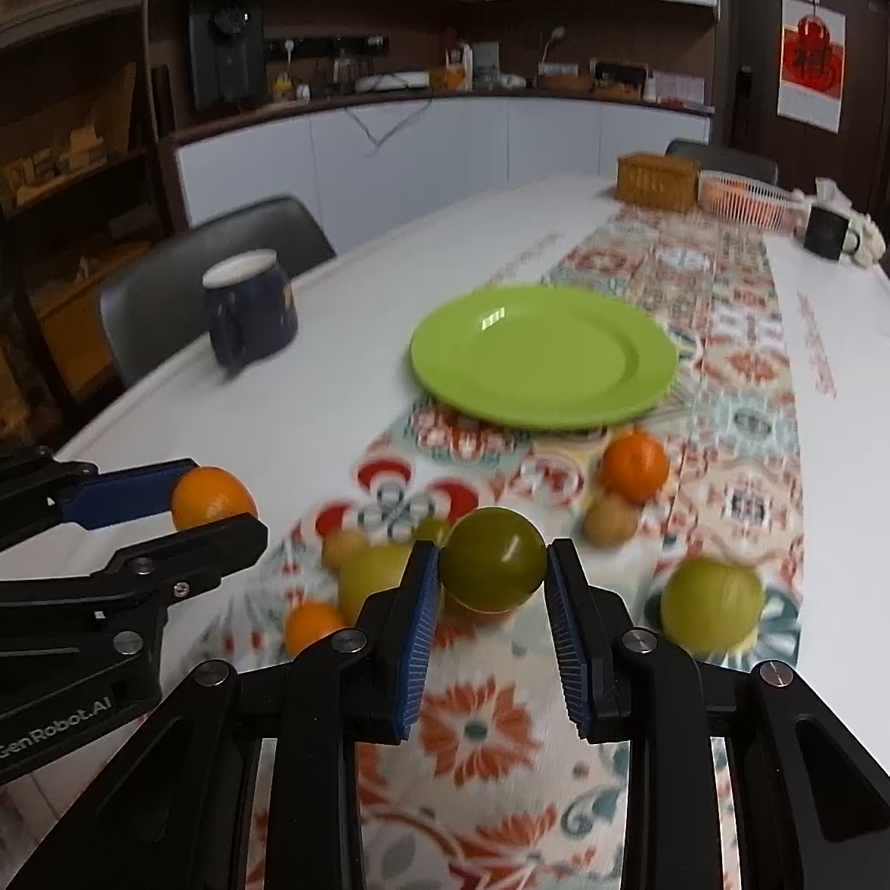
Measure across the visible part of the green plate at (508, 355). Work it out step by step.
Actual span ≈ 21.5 cm
Edges: (410, 357), (677, 357)
Span in pixels = 677 − 410 = 267 px
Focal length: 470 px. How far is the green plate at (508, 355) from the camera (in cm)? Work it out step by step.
Distance from the camera = focal length × actual span ÷ span in pixels = 470 × 21.5 ÷ 267 = 37.8 cm
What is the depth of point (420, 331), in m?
0.391
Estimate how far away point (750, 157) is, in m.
1.084
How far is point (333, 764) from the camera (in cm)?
4.8
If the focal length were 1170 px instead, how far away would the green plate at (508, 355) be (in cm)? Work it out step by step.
Distance from the camera = focal length × actual span ÷ span in pixels = 1170 × 21.5 ÷ 267 = 94.2 cm
